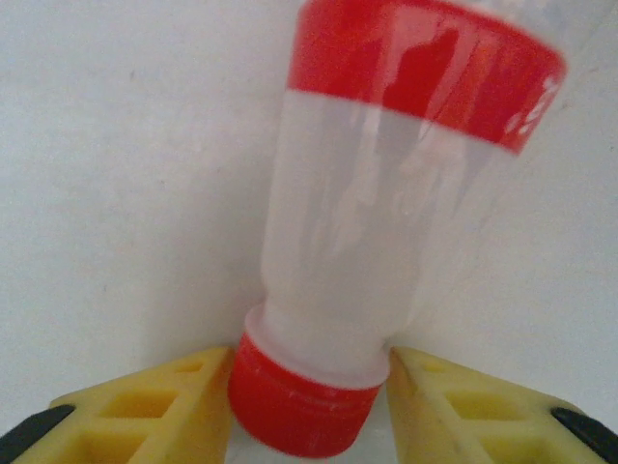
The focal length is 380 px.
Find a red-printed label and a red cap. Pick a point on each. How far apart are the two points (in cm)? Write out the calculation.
Red-printed label: pixel (445, 63), depth ≈ 6.1 cm
Red cap: pixel (305, 418), depth ≈ 7.3 cm
Gap across the image ≈ 6.7 cm
Depth gap = 7.3 - 6.1 = 1.2 cm
Straight-line distance = √(gap across the image² + depth gap²) = √(6.7² + 1.2²) = 6.8 cm
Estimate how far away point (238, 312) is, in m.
0.09
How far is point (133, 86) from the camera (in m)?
0.09
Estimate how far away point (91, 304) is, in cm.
8.8
